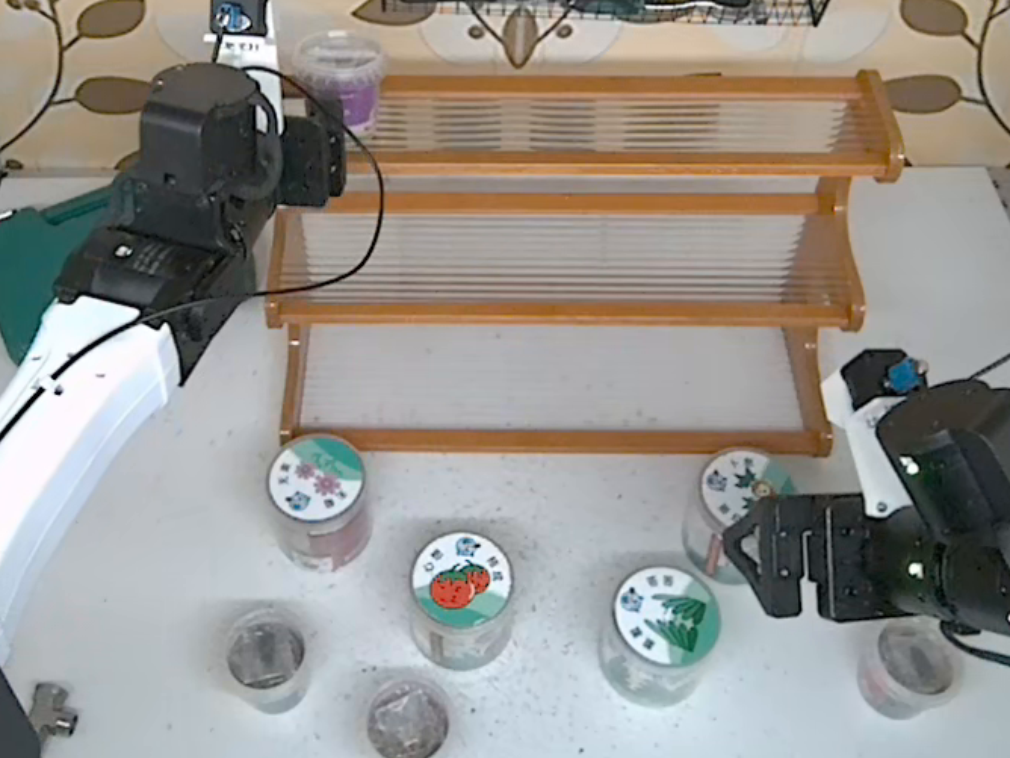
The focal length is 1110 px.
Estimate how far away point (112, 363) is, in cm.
53.7
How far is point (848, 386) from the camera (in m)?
0.644
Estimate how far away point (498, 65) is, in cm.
115.5
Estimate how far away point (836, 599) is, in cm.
59.9
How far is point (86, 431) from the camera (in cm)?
50.9
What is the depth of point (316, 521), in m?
0.889
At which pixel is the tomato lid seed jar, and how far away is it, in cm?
(460, 583), 84.1 cm
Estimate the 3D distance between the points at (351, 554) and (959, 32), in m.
0.787
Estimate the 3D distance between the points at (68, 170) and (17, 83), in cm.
12.0
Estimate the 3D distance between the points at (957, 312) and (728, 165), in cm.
41.9
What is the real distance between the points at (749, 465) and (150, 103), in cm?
56.6
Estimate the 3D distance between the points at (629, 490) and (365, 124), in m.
0.404
